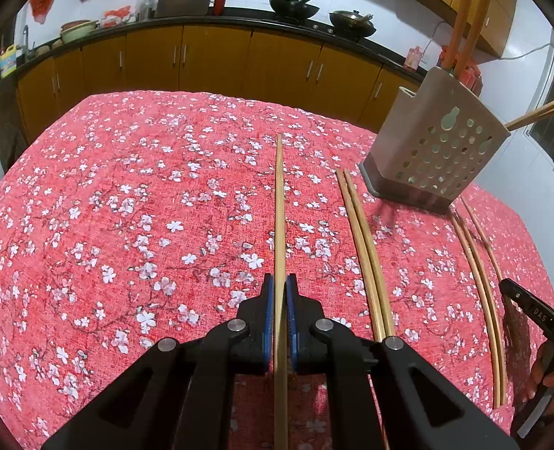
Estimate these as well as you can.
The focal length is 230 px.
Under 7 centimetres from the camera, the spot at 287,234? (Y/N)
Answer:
N.
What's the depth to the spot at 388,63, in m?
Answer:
0.953 metres.
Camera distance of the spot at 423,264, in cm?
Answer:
16.9 centimetres.
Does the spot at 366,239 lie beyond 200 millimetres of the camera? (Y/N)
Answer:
N.
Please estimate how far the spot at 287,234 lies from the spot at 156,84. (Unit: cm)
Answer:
140.6 centimetres.
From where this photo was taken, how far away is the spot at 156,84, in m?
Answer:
1.013 metres.
